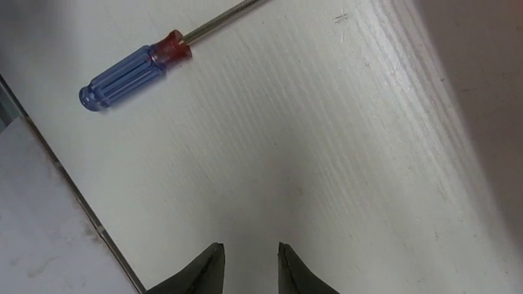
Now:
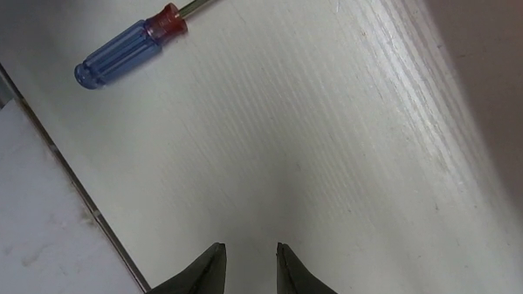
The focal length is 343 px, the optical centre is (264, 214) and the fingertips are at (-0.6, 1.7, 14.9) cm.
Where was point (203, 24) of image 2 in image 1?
[208, 50]
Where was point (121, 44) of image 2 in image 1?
[125, 69]
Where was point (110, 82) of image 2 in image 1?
[114, 105]
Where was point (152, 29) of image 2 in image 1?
[156, 55]
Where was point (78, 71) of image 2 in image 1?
[82, 93]
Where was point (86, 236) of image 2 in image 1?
[90, 252]
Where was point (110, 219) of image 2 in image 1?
[114, 236]
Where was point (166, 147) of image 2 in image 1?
[170, 169]
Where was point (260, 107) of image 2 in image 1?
[263, 133]
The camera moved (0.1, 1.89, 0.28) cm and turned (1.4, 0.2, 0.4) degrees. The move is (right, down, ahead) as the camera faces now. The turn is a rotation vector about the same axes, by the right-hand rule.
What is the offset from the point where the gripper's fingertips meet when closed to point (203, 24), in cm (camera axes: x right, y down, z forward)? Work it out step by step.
Same point in image 1: (208, 50)
Lens distortion: small
Corrected for the turn = (208, 50) rotated by (-1.4, -0.2, -0.4) degrees = (206, 60)
Shift in y = 60 − 24 = 36 px
Pixels from centre = 60 − 214 = -154 px
Depth = (focal length × move down − pixels from centre × move ahead) ÷ shift = (343 × 1.89 − (-154) × 0.28) ÷ 36 = (648.27 − (-43.12)) ÷ 36 = 691.39 ÷ 36 = 19.2 cm
Right of the camera ≈ -3.5 cm
Down from the camera ≈ -10.8 cm
From the fingertips = (right, down, depth) − fingertips = (-3.5, -10.8, 19.2) − (-0.6, 1.7, 14.9) = (-2.9, -12.5, 4.3) cm
Would the fingertips close on that exact spot? no
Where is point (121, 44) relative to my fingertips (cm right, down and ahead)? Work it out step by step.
Same point in image 1: (125, 69)
Lens distortion: small
Corrected for the turn = (125, 69) rotated by (-1.4, -0.2, -0.4) degrees = (124, 80)
Shift in y = 80 − 44 = 36 px
Pixels from centre = 80 − 214 = -134 px
Depth = (focal length × move down − pixels from centre × move ahead) ÷ shift = (343 × 1.89 − (-134) × 0.28) ÷ 36 = (648.27 − (-37.52)) ÷ 36 = 685.79 ÷ 36 = 19.0 cm
Right of the camera ≈ -8.1 cm
Down from the camera ≈ -9.5 cm
From the fingertips = (right, down, depth) − fingertips = (-8.1, -9.5, 19.0) − (-0.6, 1.7, 14.9) = (-7.5, -11.2, 4.1) cm
Would the fingertips close on that exact spot? no
